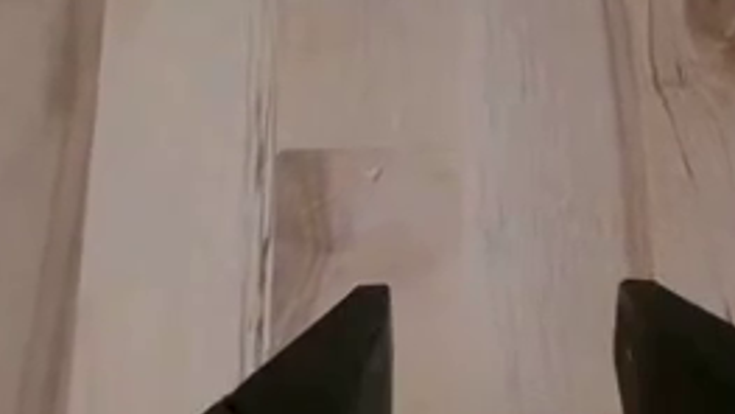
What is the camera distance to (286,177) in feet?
0.707

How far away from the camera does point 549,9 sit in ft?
0.731

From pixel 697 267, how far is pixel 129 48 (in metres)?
0.146

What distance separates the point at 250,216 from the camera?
0.213m

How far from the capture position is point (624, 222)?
20.8 cm

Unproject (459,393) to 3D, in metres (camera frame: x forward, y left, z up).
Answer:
(0.201, -0.021, -0.041)

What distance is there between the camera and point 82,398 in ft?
0.673

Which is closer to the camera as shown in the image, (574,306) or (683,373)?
(683,373)

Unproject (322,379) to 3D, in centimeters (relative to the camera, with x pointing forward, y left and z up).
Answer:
(7.9, 0.4, -1.5)

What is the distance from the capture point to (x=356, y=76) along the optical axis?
22.1 centimetres

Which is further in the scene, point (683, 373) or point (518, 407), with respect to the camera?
point (518, 407)

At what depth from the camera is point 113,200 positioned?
216mm

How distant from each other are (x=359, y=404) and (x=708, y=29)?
17.6 cm

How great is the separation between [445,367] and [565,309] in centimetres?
3.0

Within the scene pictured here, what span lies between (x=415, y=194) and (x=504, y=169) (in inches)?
0.87

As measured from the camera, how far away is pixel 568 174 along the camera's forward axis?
0.694ft

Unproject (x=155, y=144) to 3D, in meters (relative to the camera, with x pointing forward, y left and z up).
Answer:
(0.219, 0.050, 0.015)

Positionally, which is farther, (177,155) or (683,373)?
(177,155)

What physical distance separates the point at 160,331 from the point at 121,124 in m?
0.051

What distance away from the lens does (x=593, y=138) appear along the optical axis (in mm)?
214

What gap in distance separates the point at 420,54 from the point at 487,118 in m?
0.023
